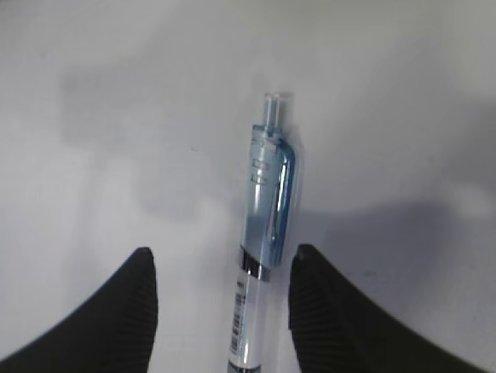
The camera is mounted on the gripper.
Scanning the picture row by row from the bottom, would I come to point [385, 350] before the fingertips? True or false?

True

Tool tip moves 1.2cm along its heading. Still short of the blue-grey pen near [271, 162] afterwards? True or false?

True

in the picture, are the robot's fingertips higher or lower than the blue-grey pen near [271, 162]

Lower

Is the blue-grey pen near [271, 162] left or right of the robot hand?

right

